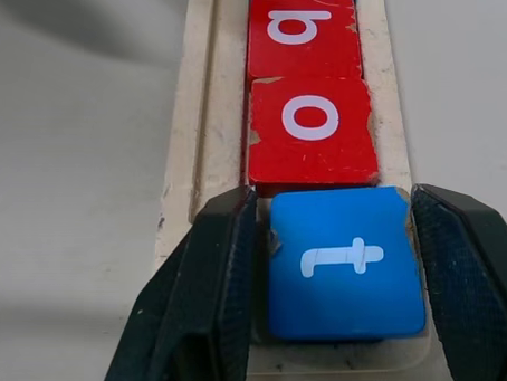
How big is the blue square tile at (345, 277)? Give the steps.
True span ≈ 3.1 cm
Endpoints: (342, 190), (348, 340)
Span in the image = √((348 - 342)² + (340 - 190)²) = 150 px
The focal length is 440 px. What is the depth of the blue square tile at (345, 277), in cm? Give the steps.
Depth = focal length · true span / span in the image = 440 · 3.1 / 150 = 9.1 cm
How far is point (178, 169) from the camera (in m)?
0.110
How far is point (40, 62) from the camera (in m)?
0.129
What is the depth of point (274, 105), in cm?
11.0
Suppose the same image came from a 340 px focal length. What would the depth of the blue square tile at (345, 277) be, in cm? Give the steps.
Depth = focal length · true span / span in the image = 340 · 3.1 / 150 = 7.0 cm
